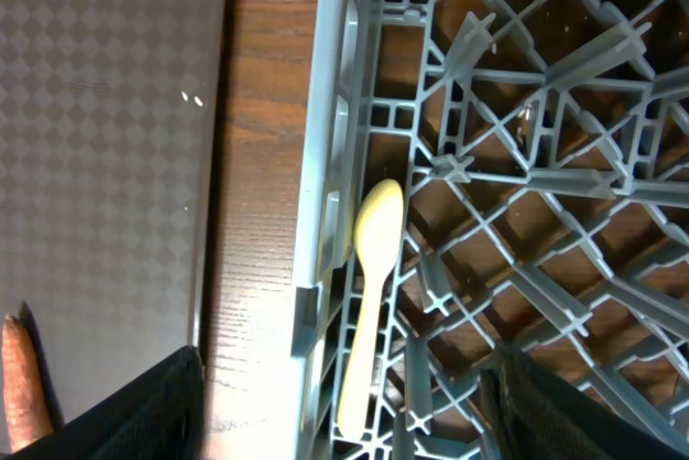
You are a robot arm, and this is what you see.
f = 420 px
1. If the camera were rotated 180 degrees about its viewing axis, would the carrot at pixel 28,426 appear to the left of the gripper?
no
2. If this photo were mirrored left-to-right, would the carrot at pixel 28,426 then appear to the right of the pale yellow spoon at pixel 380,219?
yes
